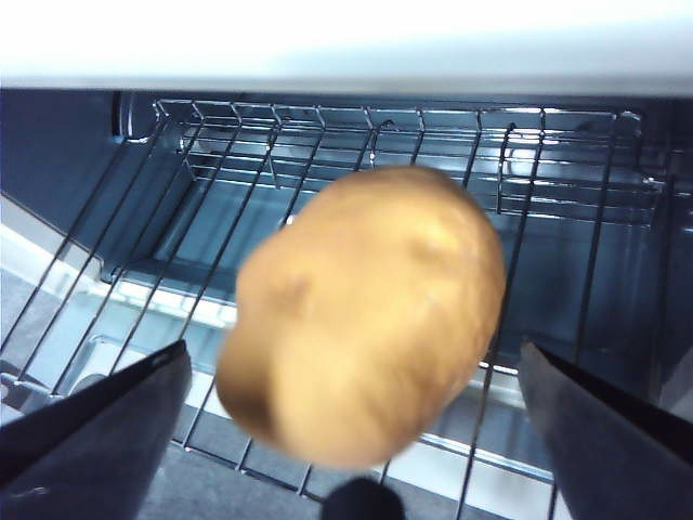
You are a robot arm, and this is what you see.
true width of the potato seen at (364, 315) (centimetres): 7.1
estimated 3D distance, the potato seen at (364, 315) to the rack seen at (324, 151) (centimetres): 19.4
